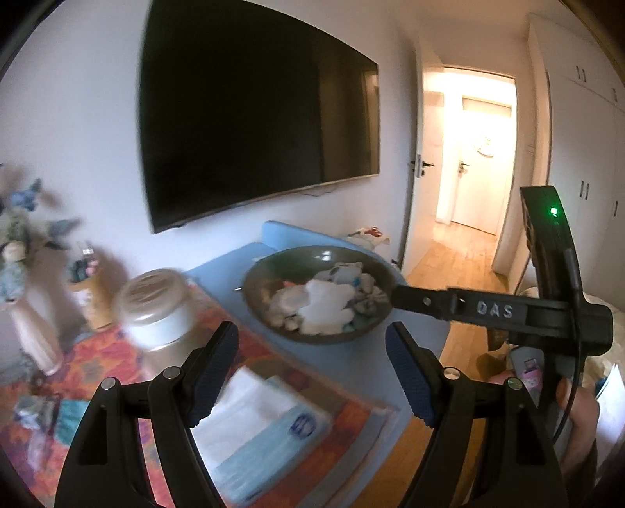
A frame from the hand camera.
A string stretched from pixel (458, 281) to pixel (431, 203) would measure 73 centimetres.
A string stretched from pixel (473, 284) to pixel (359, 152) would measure 168 centimetres.
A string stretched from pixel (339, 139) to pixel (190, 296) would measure 72 centimetres.
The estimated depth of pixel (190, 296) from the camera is 16 centimetres.
